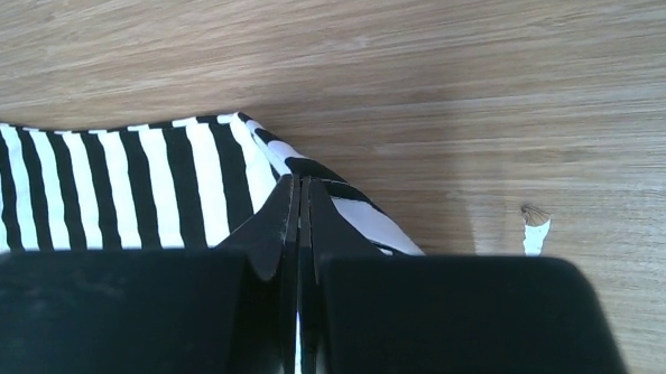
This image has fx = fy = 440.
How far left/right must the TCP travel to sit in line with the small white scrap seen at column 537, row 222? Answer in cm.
right by 9.6 centimetres

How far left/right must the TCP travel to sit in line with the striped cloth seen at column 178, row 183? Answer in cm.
left by 7.6 centimetres

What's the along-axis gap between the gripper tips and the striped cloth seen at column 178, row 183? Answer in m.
about 0.064 metres

